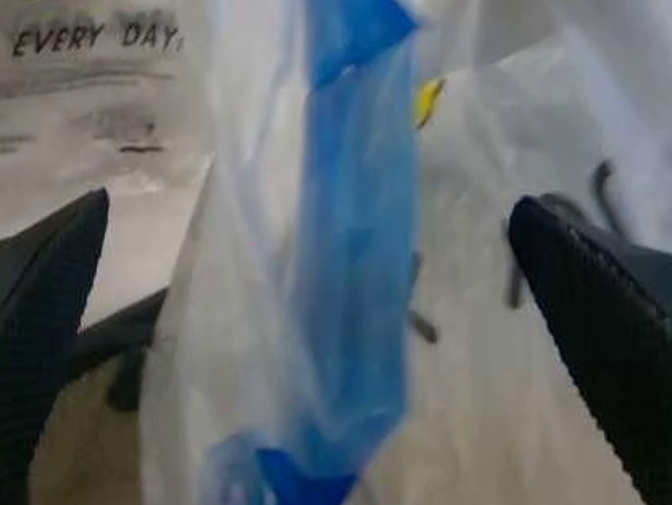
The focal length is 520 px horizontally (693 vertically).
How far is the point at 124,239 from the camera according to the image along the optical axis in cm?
45.7

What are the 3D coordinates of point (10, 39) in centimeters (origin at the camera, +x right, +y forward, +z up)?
(-19.2, 28.3, 9.4)

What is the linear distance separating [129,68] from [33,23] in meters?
0.082

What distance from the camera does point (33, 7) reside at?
0.926ft

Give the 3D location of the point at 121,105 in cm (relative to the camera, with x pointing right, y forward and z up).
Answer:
(-16.2, 37.9, 8.3)

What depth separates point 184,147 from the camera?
1.479 ft

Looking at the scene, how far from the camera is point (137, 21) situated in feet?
1.140

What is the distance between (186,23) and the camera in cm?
38.1

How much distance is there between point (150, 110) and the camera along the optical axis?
0.401 meters

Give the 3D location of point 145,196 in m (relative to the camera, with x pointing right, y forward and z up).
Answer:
(-0.169, 0.452, 0.037)

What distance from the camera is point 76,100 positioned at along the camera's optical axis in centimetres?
34.8

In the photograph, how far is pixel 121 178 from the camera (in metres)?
0.421

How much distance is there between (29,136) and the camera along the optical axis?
0.334m
